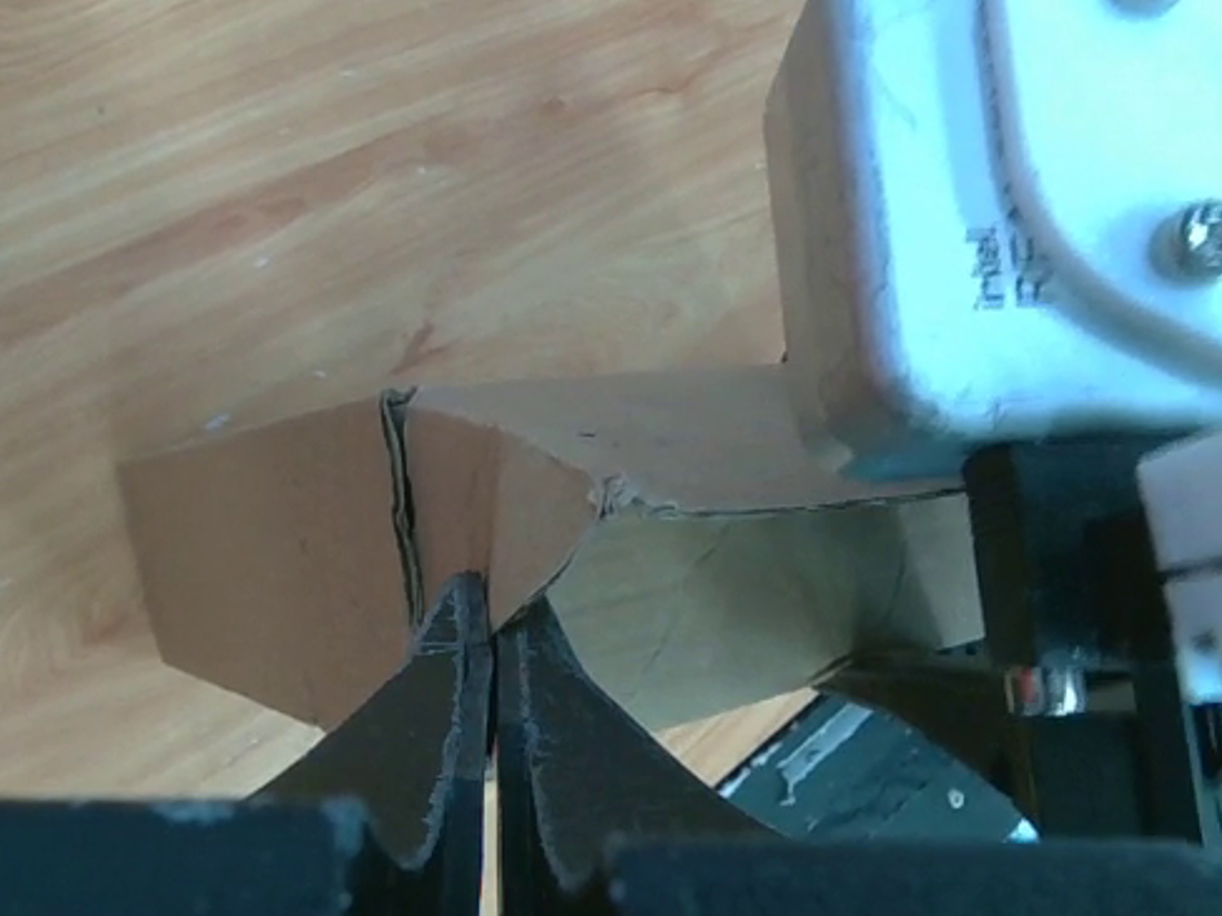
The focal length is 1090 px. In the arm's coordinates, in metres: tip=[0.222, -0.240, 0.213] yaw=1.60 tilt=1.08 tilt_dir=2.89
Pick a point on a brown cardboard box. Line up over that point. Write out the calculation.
Brown cardboard box: at (628, 493)
Going straight down, the gripper lands at: (368, 598)
Gap right in the picture ~ 0.000 m
Gap up in the picture ~ 0.012 m
Picture right, in the arm's axes = (cos(yaw), sin(yaw)) = (cos(1.60), sin(1.60)) = (-0.029, 1.000)
Picture up, in the arm's axes = (-sin(yaw), cos(yaw)) = (-1.000, -0.029)
Move = gap right * picture right + gap up * picture up = 0.000 * (-0.029, 1.000) + 0.012 * (-1.000, -0.029) = (-0.012, 0.000) m
Target = tip + move = (0.222, -0.240) + (-0.012, 0.000) = (0.210, -0.240) m
Distance to move = sqrt((-0.012)**2 + 0.000**2) = 0.012 m
Lined up to begin with (within 0.02 m)? 0.012 < 0.02, so yes
